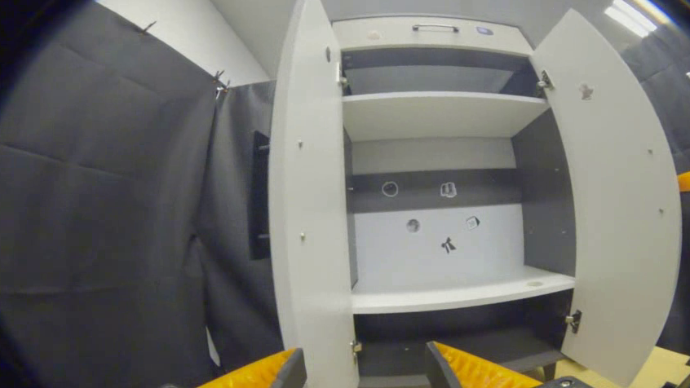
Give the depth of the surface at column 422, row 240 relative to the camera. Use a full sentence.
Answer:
The surface at column 422, row 240 appears at a camera distance of 71.3 cm.
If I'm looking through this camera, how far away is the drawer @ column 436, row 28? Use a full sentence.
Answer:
The camera is separated from the drawer @ column 436, row 28 by 50.3 cm.
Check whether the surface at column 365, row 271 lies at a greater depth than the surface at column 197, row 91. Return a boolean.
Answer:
False
